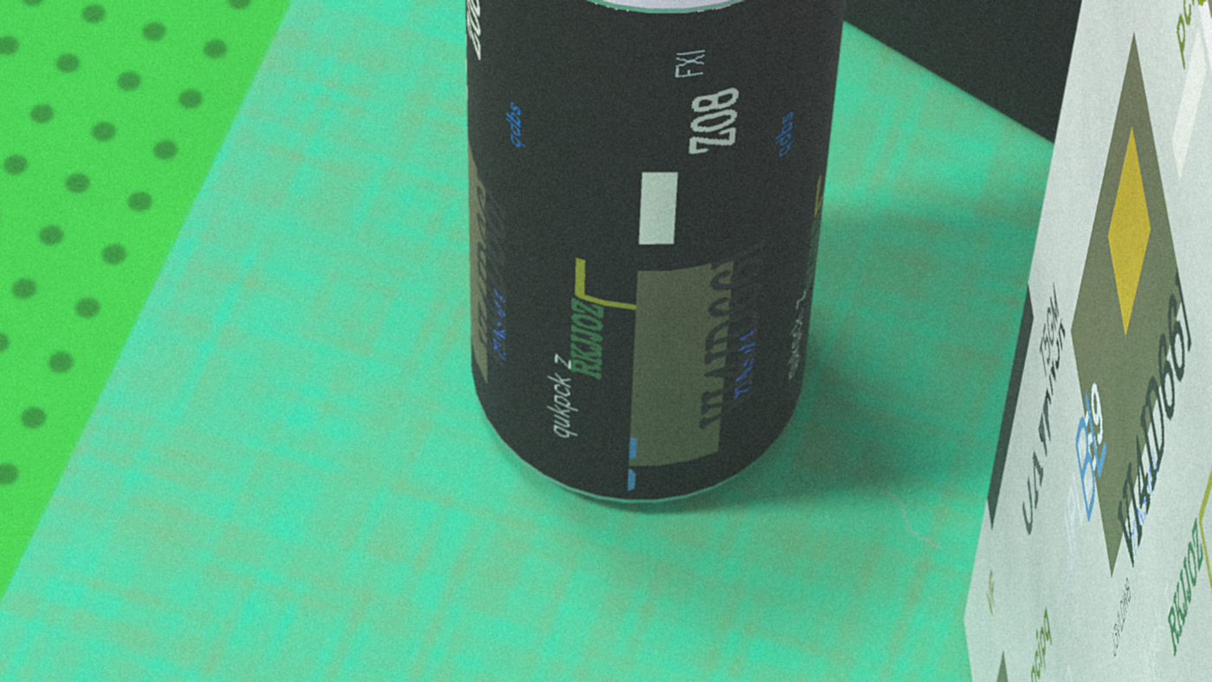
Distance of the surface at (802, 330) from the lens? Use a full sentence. The distance from the camera to the surface at (802, 330) is 623 millimetres.
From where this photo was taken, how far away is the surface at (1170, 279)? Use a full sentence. The estimated depth of the surface at (1170, 279) from the camera is 452 millimetres.
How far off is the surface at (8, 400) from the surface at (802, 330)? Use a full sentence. A string stretched from the surface at (802, 330) to the surface at (8, 400) would measure 826 millimetres.
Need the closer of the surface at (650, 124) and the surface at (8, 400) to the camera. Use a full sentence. Comparing how far the surface at (650, 124) and the surface at (8, 400) are from the camera, the nearer is the surface at (650, 124).
